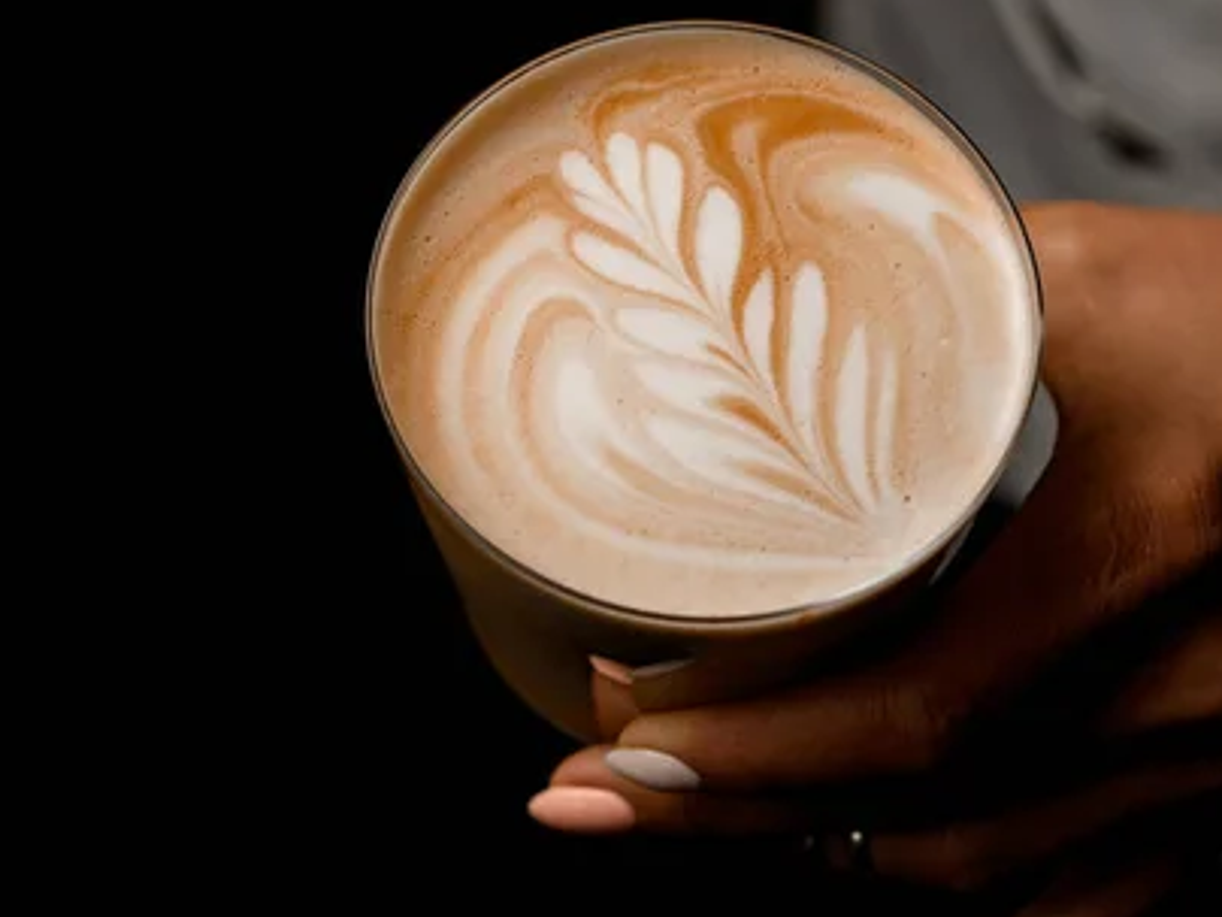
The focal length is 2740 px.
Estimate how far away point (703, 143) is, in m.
0.379
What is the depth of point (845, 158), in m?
0.378
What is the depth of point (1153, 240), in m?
0.388
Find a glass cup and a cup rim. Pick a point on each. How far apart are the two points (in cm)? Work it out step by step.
Glass cup: at (694, 646), depth ≈ 34.6 cm
Cup rim: at (715, 618), depth ≈ 33.4 cm
Difference in the image plane ≈ 0.5 cm
Depth difference = 34.6 - 33.4 = 1.2 cm
Straight-line distance = √(difference in the image plane² + depth difference²) = √(0.5² + 1.2²) = 1.3 cm
